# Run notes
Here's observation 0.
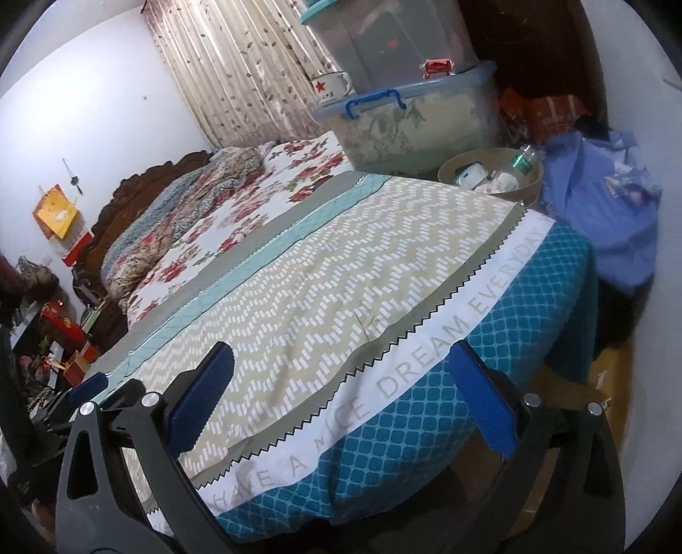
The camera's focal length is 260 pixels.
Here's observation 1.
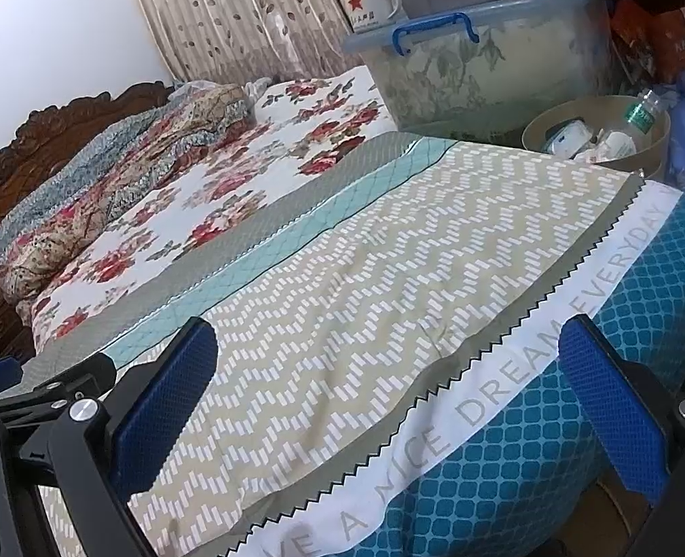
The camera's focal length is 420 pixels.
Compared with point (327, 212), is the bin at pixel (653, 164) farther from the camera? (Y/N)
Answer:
N.
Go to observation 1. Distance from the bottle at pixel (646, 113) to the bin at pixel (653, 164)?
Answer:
8.4 centimeters.
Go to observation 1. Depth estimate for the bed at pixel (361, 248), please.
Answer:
44.0 centimeters.
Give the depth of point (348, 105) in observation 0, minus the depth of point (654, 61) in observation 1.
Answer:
-31.4 centimeters.
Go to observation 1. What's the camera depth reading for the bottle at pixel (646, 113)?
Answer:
41.2 centimeters.
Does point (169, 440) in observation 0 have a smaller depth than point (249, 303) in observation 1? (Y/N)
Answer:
Y.
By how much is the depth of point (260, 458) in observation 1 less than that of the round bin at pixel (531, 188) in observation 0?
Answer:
4.7 centimeters.
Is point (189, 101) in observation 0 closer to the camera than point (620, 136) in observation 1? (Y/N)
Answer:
N.
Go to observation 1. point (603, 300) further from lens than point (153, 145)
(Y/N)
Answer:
N.
